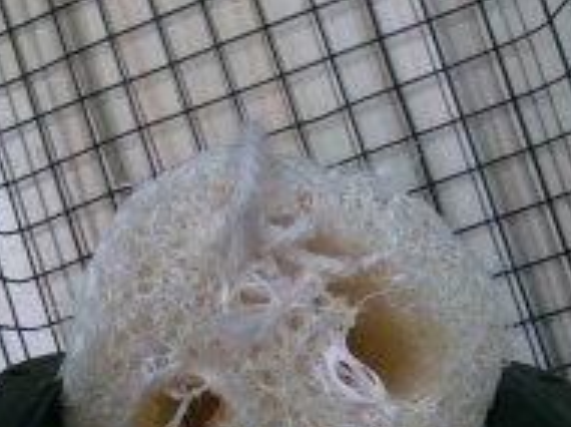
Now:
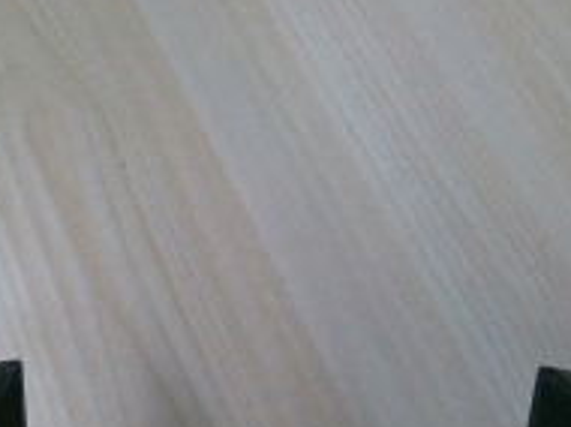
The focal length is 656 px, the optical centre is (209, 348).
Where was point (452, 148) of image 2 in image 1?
out of view
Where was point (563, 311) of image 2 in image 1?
out of view
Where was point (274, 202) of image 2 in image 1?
out of view
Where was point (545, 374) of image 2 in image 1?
on the gripper
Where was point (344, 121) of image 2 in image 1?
out of view
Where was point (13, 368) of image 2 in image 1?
on the gripper
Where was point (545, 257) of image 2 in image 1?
out of view
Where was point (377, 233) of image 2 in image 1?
out of view
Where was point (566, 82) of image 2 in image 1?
out of view
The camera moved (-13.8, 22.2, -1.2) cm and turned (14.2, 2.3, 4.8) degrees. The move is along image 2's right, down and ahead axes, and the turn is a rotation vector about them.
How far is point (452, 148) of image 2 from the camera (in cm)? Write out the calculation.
Same point in image 1: out of view, so can't triangulate
Depth ~ 15.1 cm
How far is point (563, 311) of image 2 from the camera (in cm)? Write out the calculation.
Same point in image 1: out of view, so can't triangulate
Depth ~ 14.0 cm
